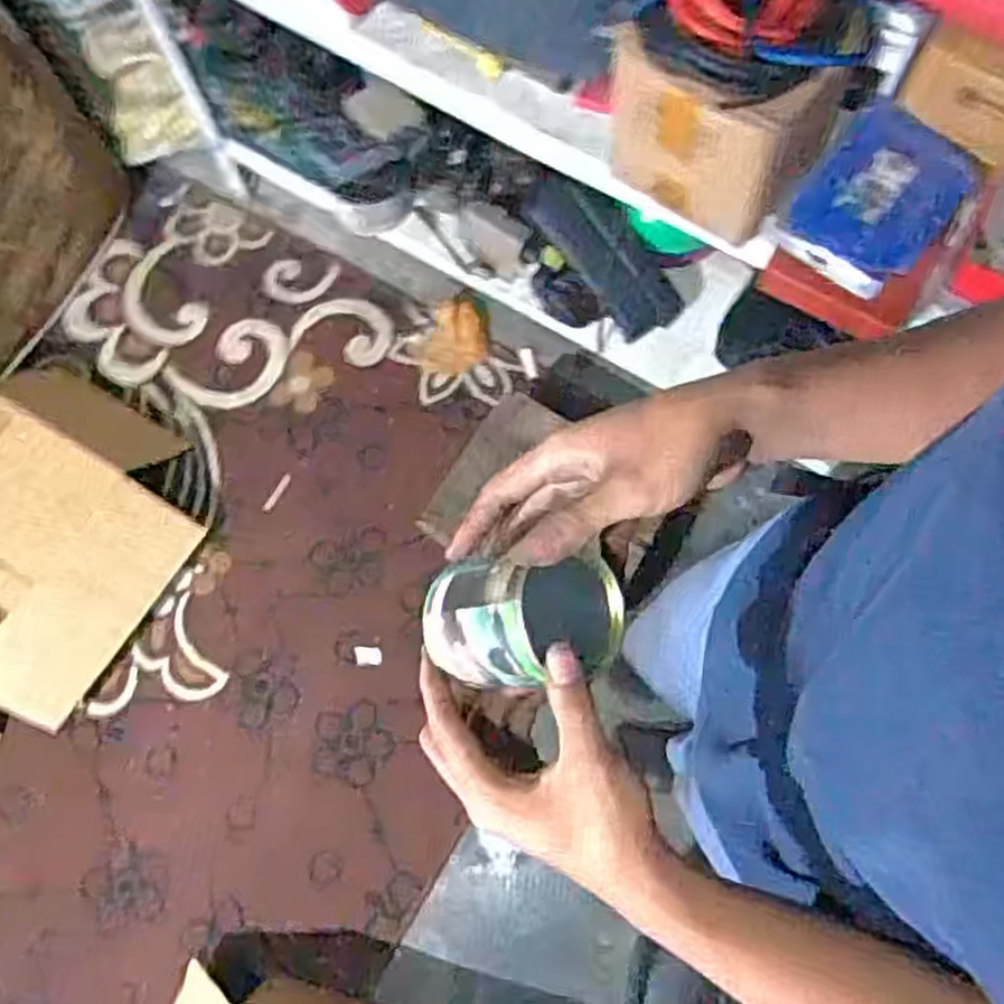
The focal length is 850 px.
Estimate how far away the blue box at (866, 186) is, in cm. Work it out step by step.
Endpoints: (929, 128), (818, 274)
Actual span ~ 21.5 cm
Apparent span = sqrt((929 - 818)**2 + (274 - 128)**2) = 183 px
Distance = focal length * actual span / apparent span = 850 * 21.5 / 183 = 99.9 cm
